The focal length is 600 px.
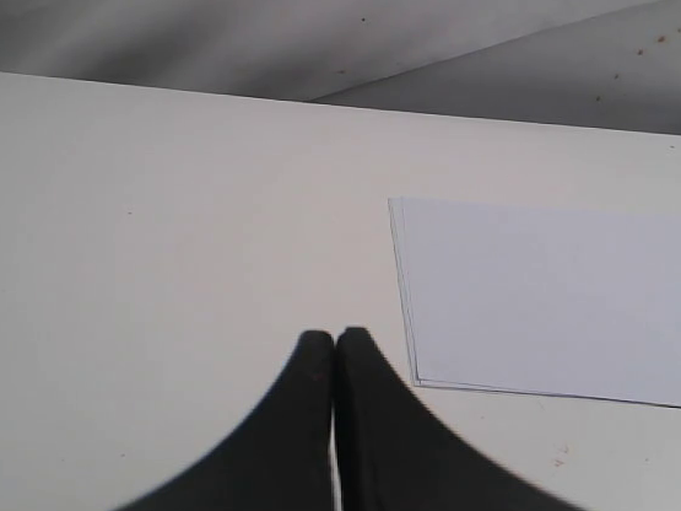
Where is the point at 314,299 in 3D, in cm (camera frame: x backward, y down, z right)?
(-39.9, 2.9, -1.7)

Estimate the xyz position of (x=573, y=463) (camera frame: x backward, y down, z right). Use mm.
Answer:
(-327, 109, 122)

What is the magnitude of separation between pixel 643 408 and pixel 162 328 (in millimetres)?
286

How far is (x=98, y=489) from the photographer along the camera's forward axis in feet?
0.93

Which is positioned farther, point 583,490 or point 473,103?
point 473,103

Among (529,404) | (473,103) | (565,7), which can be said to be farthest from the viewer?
(473,103)

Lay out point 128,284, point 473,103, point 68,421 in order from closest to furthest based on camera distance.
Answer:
point 68,421
point 128,284
point 473,103

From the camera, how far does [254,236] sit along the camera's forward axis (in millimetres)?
444

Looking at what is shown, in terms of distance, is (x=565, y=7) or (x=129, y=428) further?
(x=565, y=7)

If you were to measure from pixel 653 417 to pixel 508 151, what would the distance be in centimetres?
31.3

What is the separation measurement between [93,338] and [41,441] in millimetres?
69

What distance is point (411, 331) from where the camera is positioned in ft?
1.27

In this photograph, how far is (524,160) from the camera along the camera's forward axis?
1.934ft

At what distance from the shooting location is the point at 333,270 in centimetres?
42.5

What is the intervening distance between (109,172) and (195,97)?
170 millimetres

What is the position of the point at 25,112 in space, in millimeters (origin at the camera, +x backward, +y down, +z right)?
(-551, -131, -290)

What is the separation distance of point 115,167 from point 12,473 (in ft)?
0.90

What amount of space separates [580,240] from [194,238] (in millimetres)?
302

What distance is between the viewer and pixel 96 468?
0.952 ft

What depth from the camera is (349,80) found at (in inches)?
28.80

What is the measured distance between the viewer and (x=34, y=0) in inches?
26.21

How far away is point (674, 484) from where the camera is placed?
0.32m

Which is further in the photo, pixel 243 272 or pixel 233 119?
pixel 233 119
